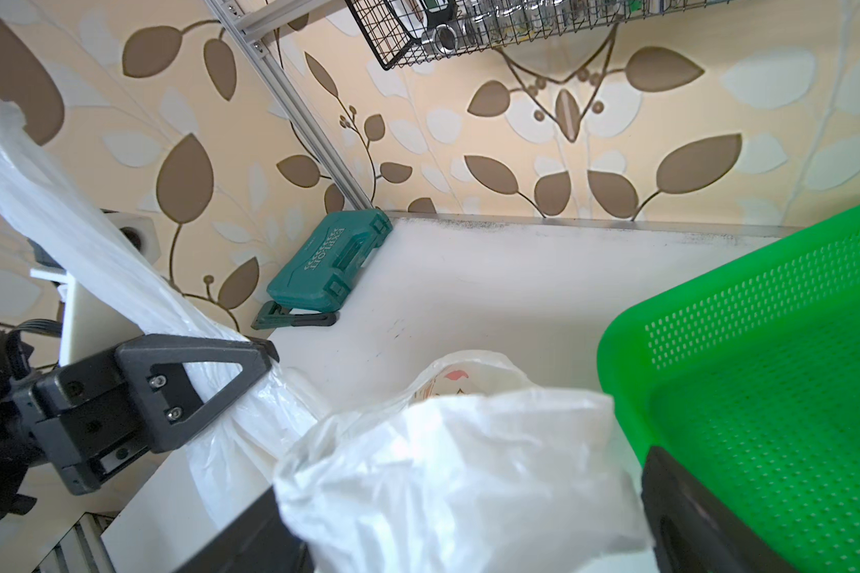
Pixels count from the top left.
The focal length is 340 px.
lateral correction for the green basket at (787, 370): Right.
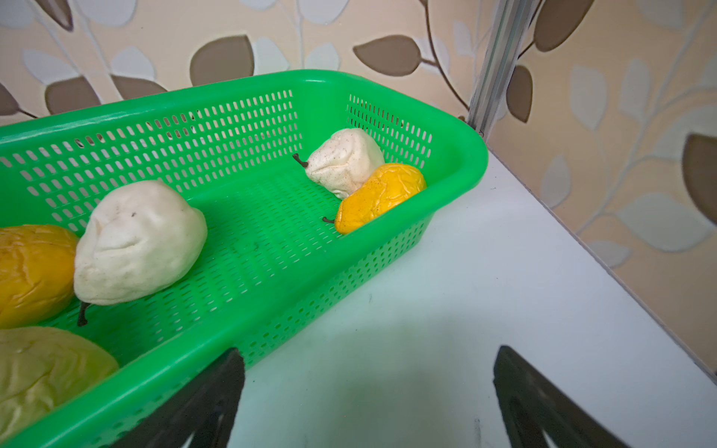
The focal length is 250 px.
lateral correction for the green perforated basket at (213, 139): Left.
